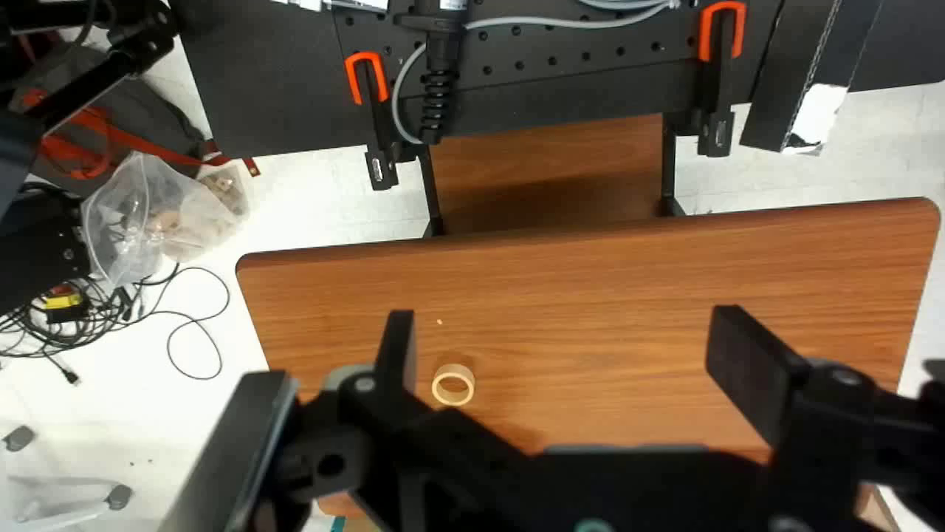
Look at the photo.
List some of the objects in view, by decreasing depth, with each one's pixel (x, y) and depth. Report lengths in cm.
- black cable: [114, 312]; 147.2 cm
- gray backpack: [78, 157]; 105.6 cm
- clear plastic bag: [148, 210]; 101.6 cm
- orange clamp: [704, 52]; 40.7 cm

